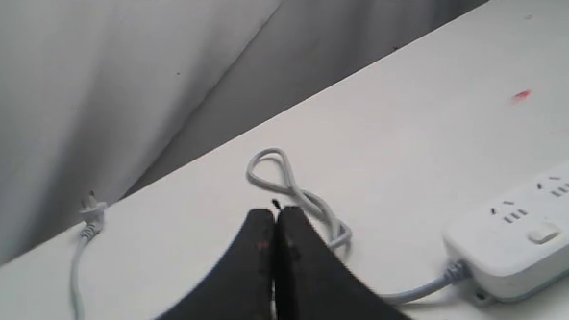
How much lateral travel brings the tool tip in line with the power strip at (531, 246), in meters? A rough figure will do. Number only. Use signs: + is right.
0.17
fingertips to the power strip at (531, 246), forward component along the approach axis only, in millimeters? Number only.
161
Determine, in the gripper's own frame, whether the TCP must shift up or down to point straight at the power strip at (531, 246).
down
